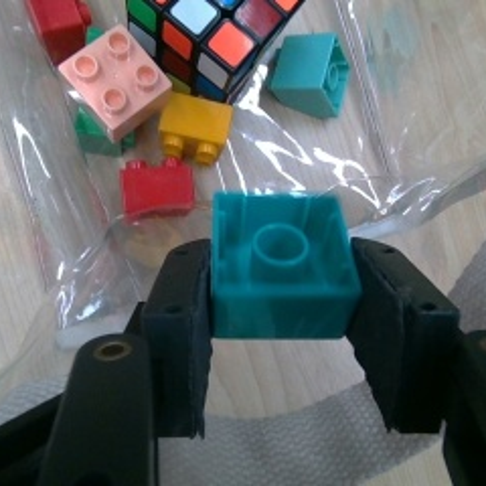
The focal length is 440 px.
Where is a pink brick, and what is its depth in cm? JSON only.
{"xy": [112, 73], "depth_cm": 17.3}
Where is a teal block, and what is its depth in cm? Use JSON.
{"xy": [308, 79], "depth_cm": 22.1}
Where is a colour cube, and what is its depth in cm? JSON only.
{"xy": [205, 37], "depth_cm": 17.5}
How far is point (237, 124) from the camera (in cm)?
23.7
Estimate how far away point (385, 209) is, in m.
0.256
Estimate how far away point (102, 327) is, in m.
0.213
